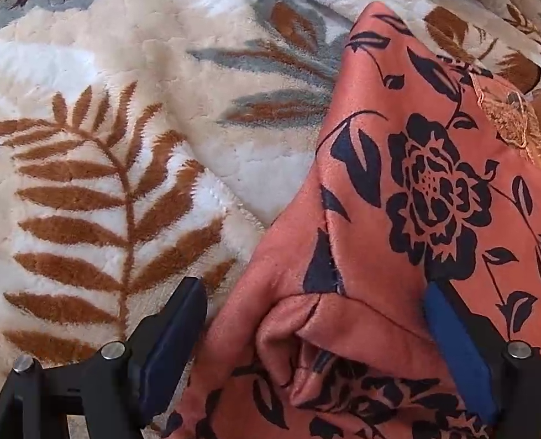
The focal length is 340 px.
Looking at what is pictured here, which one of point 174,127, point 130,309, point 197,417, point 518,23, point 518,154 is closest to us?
point 197,417

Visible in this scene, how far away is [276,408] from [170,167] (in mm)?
106

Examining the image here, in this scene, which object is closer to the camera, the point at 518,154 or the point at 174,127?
the point at 174,127

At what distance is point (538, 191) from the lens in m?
0.15

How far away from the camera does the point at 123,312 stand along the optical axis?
0.400 feet

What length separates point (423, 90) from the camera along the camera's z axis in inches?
6.00

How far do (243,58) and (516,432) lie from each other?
7.97 inches

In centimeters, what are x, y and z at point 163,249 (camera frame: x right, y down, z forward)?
(-4.4, 1.3, 13.5)

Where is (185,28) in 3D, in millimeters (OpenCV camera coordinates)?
(-57, -117, 184)

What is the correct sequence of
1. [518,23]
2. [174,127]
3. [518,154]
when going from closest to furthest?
[174,127] → [518,154] → [518,23]

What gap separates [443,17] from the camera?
0.22 meters

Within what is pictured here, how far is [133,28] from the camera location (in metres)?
0.18

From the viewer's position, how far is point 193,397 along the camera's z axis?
0.329ft

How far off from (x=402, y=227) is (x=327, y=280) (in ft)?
0.12

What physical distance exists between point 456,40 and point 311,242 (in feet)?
0.75

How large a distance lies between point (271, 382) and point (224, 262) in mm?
51

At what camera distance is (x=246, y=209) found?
0.483 feet

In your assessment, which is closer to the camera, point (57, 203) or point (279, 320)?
point (279, 320)

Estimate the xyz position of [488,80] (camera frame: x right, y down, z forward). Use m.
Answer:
(0.152, -0.097, 0.188)

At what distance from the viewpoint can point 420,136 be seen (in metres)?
0.14

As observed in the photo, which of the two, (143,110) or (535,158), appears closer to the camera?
(143,110)

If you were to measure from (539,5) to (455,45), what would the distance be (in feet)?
0.78

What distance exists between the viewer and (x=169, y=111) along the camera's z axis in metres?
0.15
